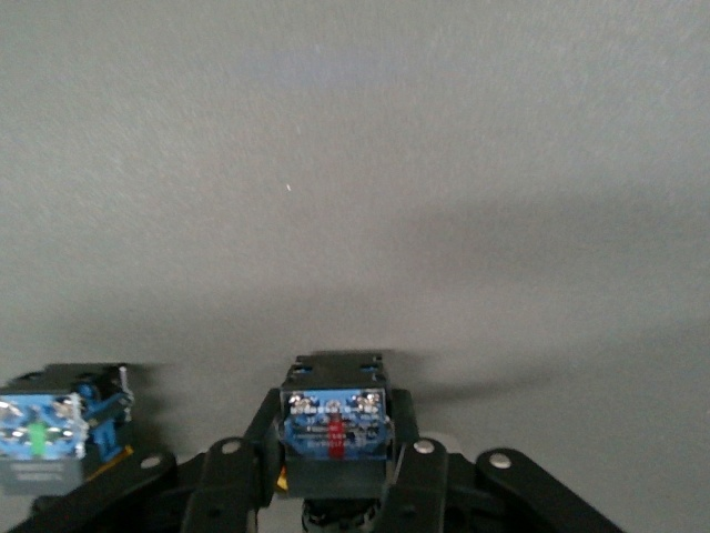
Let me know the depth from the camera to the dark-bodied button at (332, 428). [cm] ~14.2 cm
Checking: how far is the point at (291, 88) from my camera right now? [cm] ~15.0 cm
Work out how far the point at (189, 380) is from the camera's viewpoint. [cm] ~17.4 cm
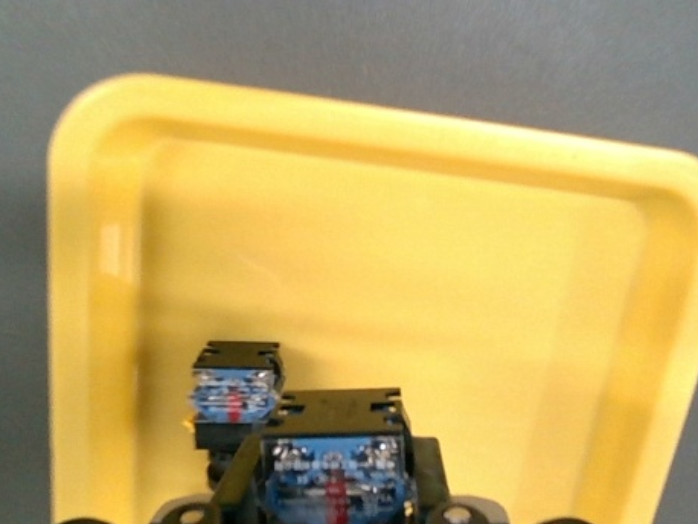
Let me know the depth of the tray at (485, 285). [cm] ~26.0 cm
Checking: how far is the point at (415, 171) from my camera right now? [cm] ~24.7 cm
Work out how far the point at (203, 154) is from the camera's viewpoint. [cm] ~24.4 cm
